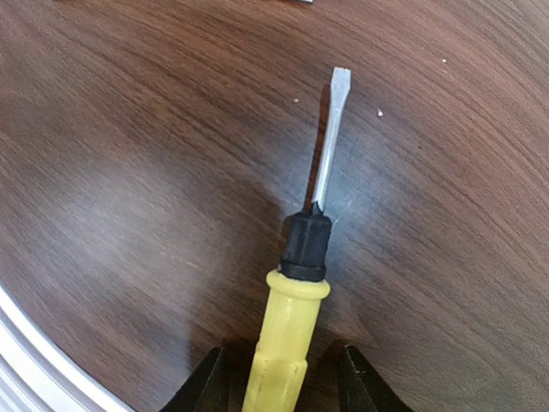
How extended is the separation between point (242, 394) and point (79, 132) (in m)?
0.121

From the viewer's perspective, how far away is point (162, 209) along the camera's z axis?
97mm

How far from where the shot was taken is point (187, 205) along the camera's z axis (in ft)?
0.318

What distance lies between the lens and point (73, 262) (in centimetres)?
9.7

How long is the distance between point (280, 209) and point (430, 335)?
0.246 ft

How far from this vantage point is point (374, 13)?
99 mm

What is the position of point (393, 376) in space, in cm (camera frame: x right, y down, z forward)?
(4.5, 6.5, 9.3)

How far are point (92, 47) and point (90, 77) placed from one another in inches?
0.66

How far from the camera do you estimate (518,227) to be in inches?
3.71

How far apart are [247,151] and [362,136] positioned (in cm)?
4.0

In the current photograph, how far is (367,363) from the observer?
0.250 feet

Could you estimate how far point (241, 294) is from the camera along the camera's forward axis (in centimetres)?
9.5

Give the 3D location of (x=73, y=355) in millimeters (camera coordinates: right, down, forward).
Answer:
(-87, 65, 95)

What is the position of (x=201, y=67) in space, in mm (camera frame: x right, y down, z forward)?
(-27, -51, 99)

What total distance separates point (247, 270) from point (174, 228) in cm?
2.9

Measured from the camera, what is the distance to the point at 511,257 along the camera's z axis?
3.69 inches

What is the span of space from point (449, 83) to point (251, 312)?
0.381 ft

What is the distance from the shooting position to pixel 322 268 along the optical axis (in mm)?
83
